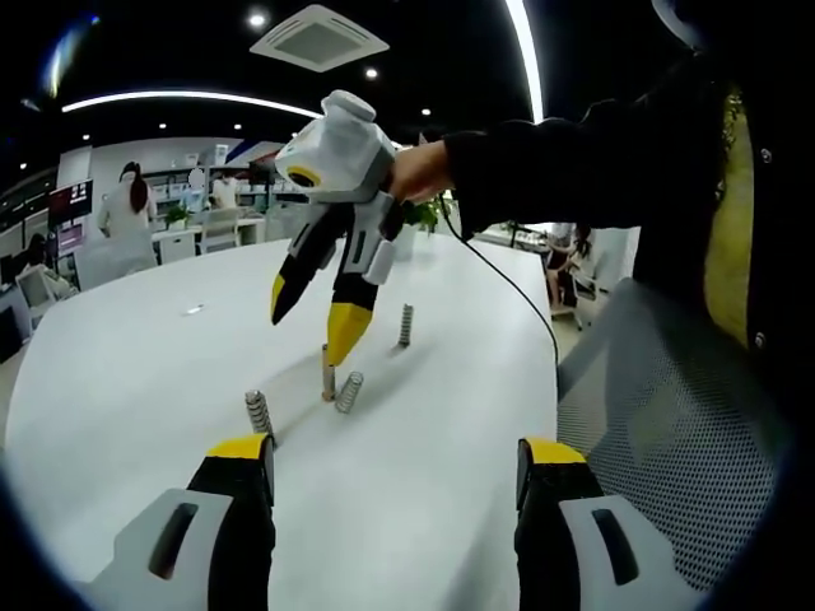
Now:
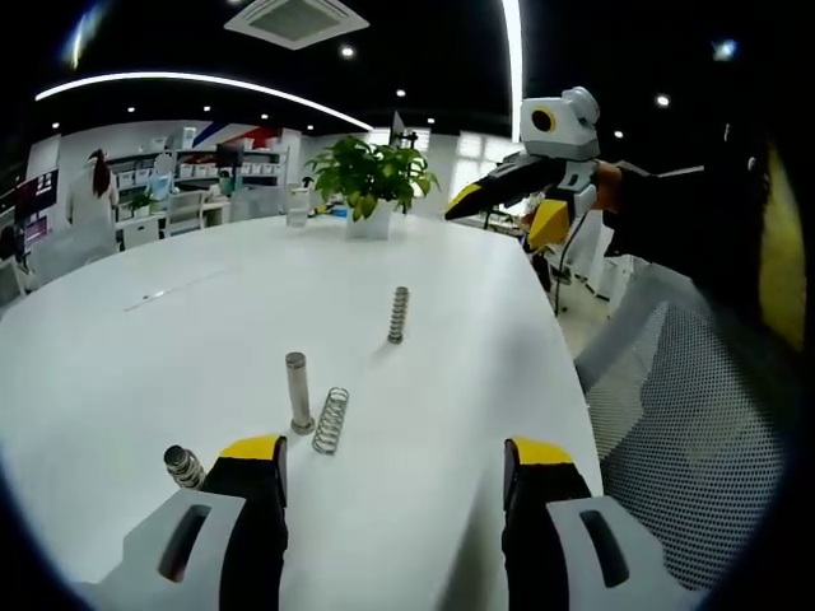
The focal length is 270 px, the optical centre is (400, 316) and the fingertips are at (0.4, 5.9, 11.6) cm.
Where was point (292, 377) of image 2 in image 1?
[323, 357]
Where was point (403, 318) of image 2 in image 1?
[409, 327]
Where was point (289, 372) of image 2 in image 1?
[324, 355]
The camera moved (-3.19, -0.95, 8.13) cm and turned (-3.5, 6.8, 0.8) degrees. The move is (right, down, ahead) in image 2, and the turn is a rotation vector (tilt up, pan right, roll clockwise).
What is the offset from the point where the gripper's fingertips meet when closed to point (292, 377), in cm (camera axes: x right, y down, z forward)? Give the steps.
Same point in image 1: (323, 357)
Lens distortion: small
With the camera's turn undone = (323, 357) rotated by (3.5, -6.8, -0.8) degrees = (288, 343)
Parallax in y = 343 - 377 = -34 px
Pixels from centre = 343 - 316 = 27 px
Depth = (focal length * move down - pixels from centre * move ahead) / parallax = (270 * (-0.95) - 27 * 8.13) / (-34) = (-256.5 - 219.51) / (-34) = -476.01 / (-34) = 14.0 cm
Right of the camera ~ -6.0 cm
Down from the camera ~ 3.4 cm
From the fingertips = (right, down, depth) - fingertips = (-6.0, 3.4, 14.0) - (0.4, 5.9, 11.6) = (-6.4, -2.5, 2.4) cm
Between the fingers? no
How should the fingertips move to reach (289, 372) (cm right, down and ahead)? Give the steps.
Same point in image 1: (324, 355)
Lens distortion: small
With the camera's turn undone = (324, 355) rotated by (3.5, -6.8, -0.8) degrees = (289, 341)
Parallax in y = 341 - 372 = -31 px
Pixels from centre = 341 - 316 = 25 px
Depth = (focal length * move down - pixels from centre * move ahead) / parallax = (270 * (-0.95) - 25 * 8.13) / (-31) = (-256.5 - 203.25) / (-31) = -459.75 / (-31) = 14.8 cm
Right of the camera ~ -6.5 cm
Down from the camera ~ 3.3 cm
From the fingertips = (right, down, depth) - fingertips = (-6.5, 3.3, 14.8) - (0.4, 5.9, 11.6) = (-6.9, -2.6, 3.2) cm
Between the fingers? no
